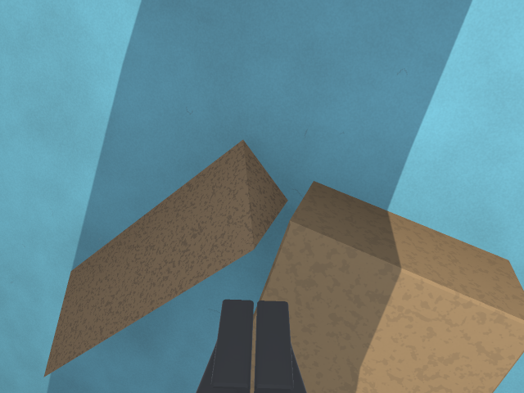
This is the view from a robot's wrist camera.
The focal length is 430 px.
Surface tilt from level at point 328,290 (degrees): 0°
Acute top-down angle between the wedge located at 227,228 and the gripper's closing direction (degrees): 40°
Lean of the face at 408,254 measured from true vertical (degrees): 0°
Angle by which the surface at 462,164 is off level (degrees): 0°
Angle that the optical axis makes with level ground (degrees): 64°
